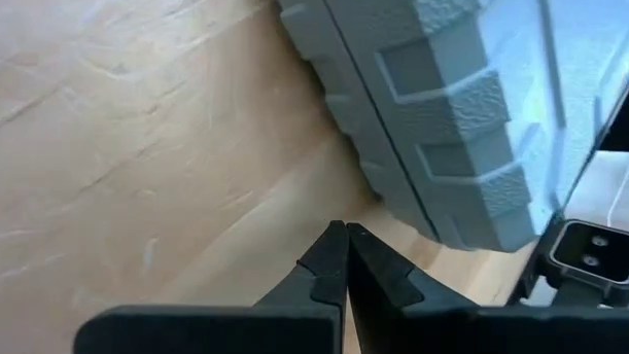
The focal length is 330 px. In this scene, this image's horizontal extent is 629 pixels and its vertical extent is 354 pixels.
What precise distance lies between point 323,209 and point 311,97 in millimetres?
39

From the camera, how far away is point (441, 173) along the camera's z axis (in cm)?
9.5

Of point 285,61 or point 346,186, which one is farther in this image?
point 346,186

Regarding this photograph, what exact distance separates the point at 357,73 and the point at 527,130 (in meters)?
0.047

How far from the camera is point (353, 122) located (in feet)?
0.343

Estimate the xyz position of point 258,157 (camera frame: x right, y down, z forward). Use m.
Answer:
(-0.017, -0.006, 0.101)

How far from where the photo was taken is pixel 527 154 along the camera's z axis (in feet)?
0.292

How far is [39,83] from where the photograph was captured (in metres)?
0.067

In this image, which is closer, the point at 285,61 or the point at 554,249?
the point at 285,61

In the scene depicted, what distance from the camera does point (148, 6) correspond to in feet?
0.253

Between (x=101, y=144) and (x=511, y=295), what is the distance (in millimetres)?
269

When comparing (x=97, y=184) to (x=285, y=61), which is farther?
(x=285, y=61)

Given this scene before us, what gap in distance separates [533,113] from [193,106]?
0.091 m

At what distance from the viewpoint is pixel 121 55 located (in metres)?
0.075

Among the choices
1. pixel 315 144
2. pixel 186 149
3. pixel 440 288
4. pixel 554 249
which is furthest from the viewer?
pixel 554 249

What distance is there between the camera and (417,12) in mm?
68

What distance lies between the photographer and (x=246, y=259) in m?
0.103

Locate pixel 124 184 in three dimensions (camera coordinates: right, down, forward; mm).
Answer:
(-46, 2, 79)

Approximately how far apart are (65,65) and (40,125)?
14mm

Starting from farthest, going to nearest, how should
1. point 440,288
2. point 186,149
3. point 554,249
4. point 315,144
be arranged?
point 554,249, point 315,144, point 186,149, point 440,288

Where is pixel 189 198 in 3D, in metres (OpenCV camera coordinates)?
(-0.034, 0.006, 0.089)

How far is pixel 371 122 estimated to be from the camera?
0.099 metres
